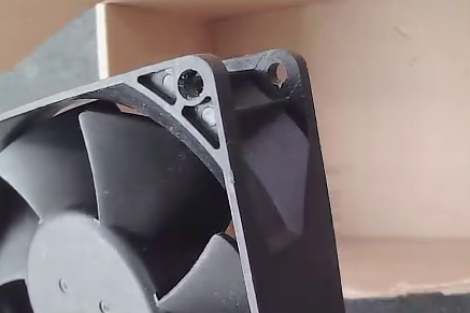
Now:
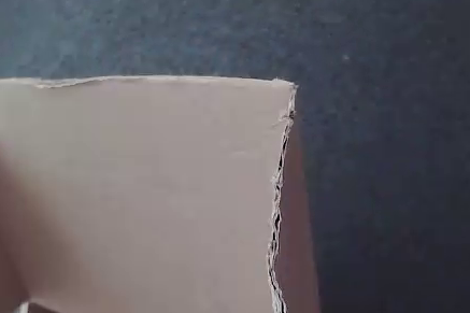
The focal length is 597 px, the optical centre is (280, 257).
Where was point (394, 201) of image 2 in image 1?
out of view
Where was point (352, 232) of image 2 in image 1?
out of view
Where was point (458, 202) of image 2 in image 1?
out of view
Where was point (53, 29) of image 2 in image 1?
out of view
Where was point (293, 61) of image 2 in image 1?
out of view
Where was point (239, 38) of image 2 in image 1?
out of view
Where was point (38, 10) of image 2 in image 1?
out of view
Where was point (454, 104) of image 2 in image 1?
out of view
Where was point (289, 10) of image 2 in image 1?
out of view
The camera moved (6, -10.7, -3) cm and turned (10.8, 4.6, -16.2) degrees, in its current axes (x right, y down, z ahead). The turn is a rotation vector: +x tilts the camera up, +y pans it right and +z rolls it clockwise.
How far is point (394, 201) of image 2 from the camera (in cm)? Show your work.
Same point in image 1: out of view, so can't triangulate
Estimated depth: about 30.0 cm
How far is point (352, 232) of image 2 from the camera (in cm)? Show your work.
Same point in image 1: out of view, so can't triangulate
Estimated depth: about 30.8 cm
